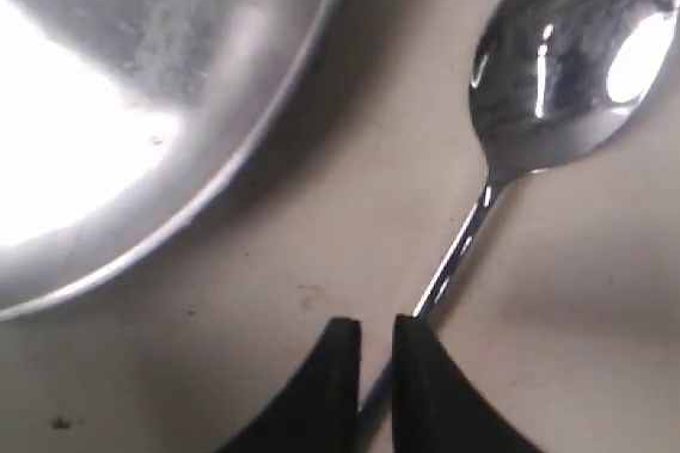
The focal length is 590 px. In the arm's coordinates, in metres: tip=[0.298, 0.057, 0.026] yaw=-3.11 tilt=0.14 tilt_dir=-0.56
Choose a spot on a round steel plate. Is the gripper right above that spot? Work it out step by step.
Round steel plate: pixel (121, 97)
Spot straight below the gripper: (391, 292)
Gap right in the image ≈ -0.069 m
Gap up in the image ≈ 0.046 m
Image right, in the arm's axes = (cos(yaw), sin(yaw)) = (cos(-3.11), sin(-3.11)) = (-1.000, -0.032)
Image up, in the arm's axes = (-sin(yaw), cos(yaw)) = (0.032, -1.000)
Move = gap right * image right + gap up * image up = -0.069 * (-1.000, -0.032) + 0.046 * (0.032, -1.000) = (0.070, -0.044) m
Target = tip + move = (0.298, 0.057) + (0.070, -0.044) = (0.368, 0.013) m
Distance to move = sqrt(0.070^2 + (-0.044)^2) = 0.083 m
Lined up (within 0.02 m)? 0.083 >= 0.02, so no
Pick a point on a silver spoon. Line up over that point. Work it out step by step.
Silver spoon: pixel (586, 48)
Spot straight below the gripper: (391, 292)
Gap right in the image ≈ 0.041 m
Gap up in the image ≈ 0.062 m
Image right, in the arm's axes = (cos(yaw), sin(yaw)) = (cos(-3.11), sin(-3.11)) = (-1.000, -0.032)
Image up, in the arm's axes = (-sin(yaw), cos(yaw)) = (0.032, -1.000)
Move = gap right * image right + gap up * image up = 0.041 * (-1.000, -0.032) + 0.062 * (0.032, -1.000) = (-0.039, -0.063) m
Target = tip + move = (0.298, 0.057) + (-0.039, -0.063) = (0.259, -0.006) m
Distance to move = sqrt((-0.039)^2 + (-0.063)^2) = 0.074 m
Lined up already (within 0.02 m)? 0.074 >= 0.02, so no
